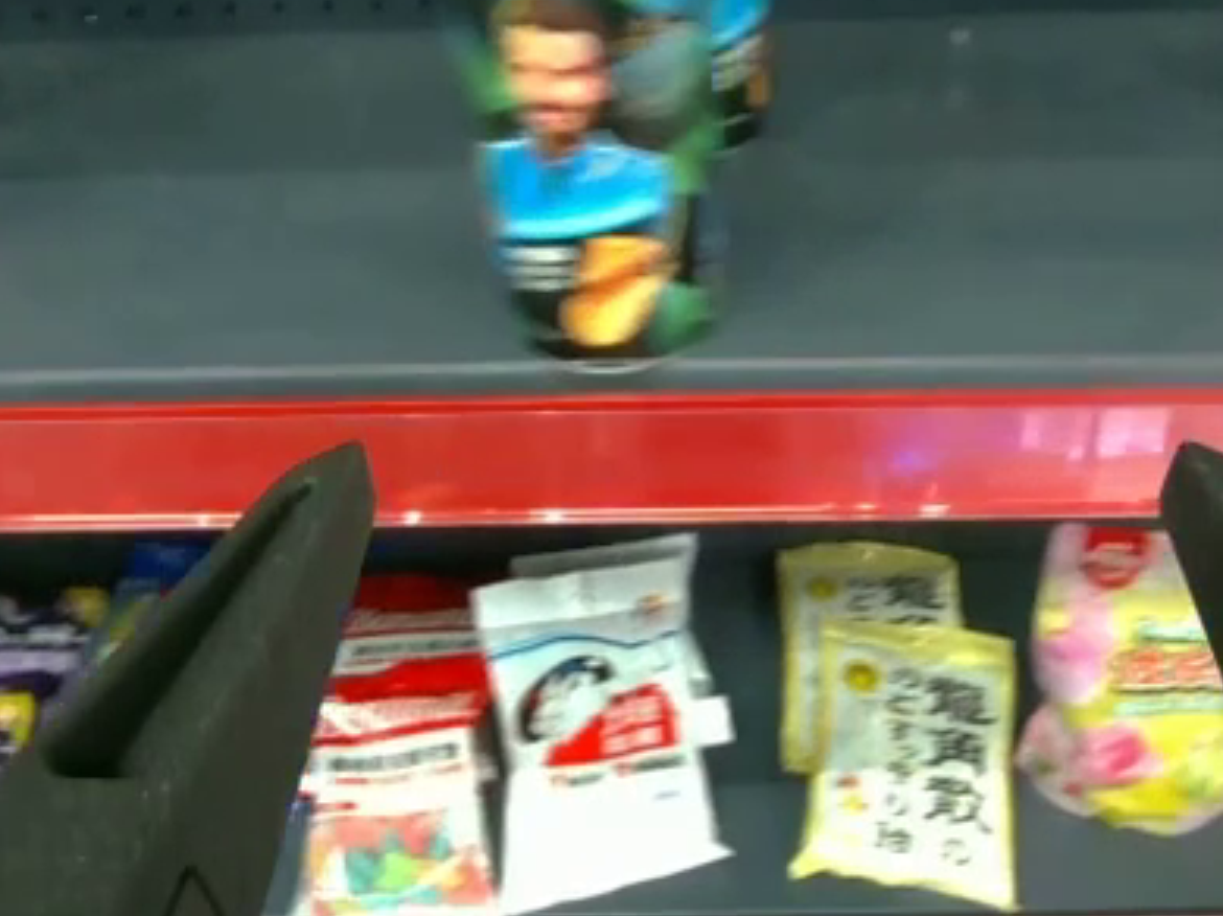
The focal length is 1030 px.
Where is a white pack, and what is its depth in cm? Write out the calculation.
Pixel: (578, 628)
Opposite edges: (564, 575), (616, 888)
Size in the image = sqrt((616 - 564)^2 + (888 - 575)^2) = 317 px
Actual size ≈ 21.1 cm
Distance = focal length * actual size / size in the image = 1030 * 21.1 / 317 = 68.6 cm
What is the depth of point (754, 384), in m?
0.31
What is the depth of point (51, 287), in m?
0.36
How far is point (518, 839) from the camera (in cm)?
64.7
